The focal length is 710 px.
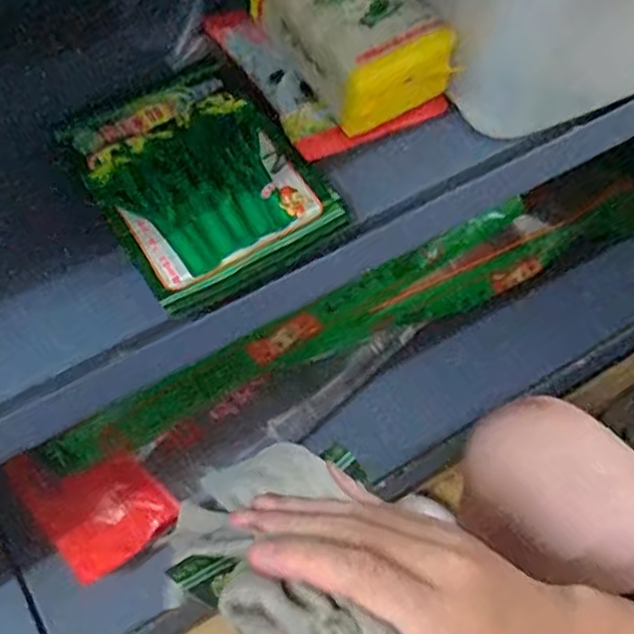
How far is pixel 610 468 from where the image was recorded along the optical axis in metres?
0.456

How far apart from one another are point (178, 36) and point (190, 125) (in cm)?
12.8

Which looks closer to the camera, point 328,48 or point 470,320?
point 328,48

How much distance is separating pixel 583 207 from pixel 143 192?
649mm

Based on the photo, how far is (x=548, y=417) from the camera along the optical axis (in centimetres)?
48.6

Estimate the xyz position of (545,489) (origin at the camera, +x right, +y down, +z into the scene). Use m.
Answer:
(0.146, 0.111, 0.458)

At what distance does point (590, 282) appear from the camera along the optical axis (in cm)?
94.5

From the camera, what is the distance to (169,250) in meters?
0.439

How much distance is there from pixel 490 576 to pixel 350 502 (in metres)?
0.066

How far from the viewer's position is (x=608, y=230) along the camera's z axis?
93.7 centimetres

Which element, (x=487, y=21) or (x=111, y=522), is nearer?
(x=487, y=21)

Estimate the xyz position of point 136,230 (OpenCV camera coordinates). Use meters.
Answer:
(-0.115, -0.055, 0.445)

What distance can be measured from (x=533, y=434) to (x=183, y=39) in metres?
0.401

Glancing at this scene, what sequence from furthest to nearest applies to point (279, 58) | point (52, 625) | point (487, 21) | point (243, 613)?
point (52, 625)
point (279, 58)
point (487, 21)
point (243, 613)

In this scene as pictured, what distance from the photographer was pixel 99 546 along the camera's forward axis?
2.308 ft

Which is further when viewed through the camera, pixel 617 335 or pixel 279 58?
pixel 617 335

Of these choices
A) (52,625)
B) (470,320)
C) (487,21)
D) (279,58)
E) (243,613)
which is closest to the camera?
(243,613)

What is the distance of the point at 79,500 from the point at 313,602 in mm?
516

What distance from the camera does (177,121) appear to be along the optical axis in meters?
0.492

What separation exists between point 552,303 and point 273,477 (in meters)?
0.687

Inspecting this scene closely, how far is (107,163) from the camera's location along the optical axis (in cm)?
47.0

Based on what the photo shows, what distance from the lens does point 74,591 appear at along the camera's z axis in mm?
729

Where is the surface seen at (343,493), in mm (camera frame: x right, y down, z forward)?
(12, 81, 321)
